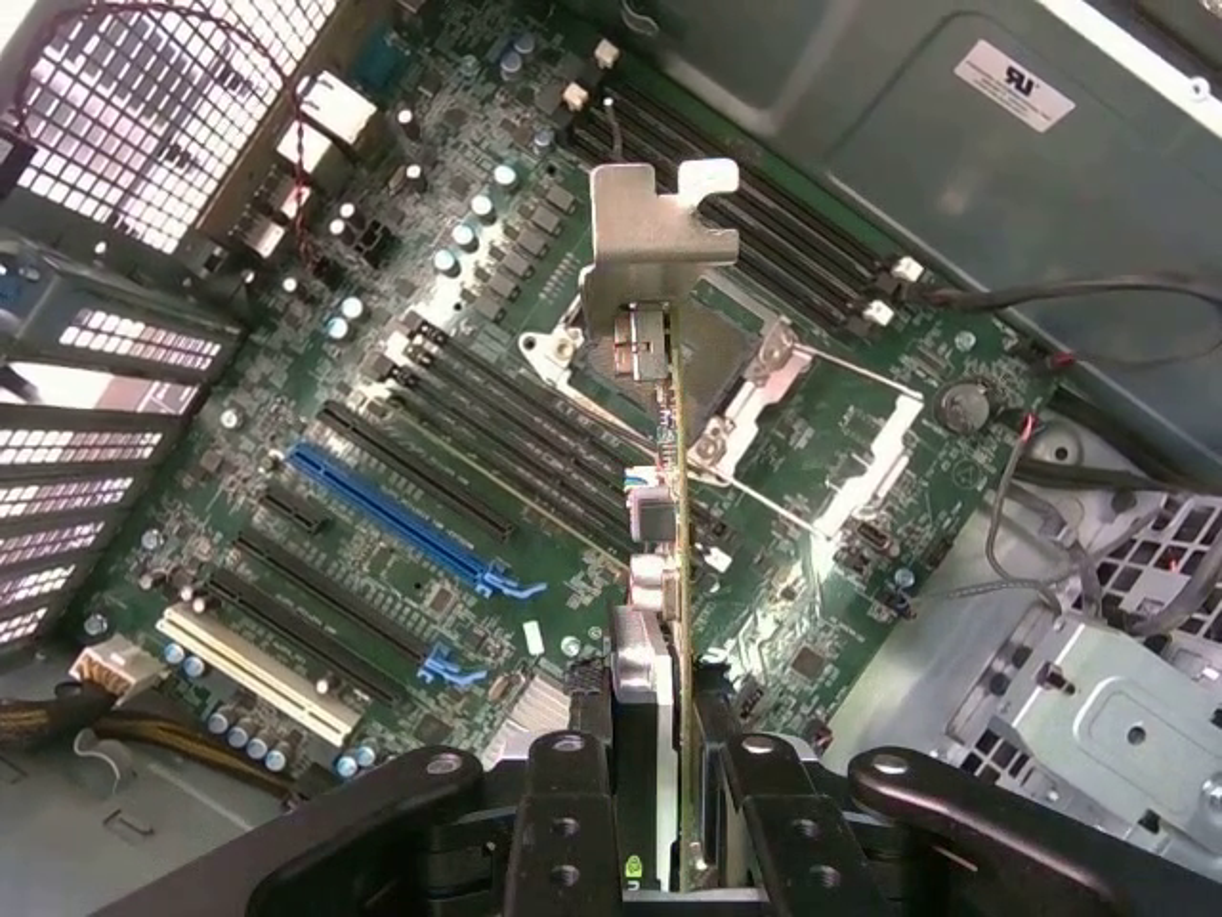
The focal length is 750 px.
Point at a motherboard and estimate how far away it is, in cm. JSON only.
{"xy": [371, 564], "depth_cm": 30.3}
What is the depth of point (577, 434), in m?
0.302
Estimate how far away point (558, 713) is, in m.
0.305
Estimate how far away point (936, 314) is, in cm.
30.8
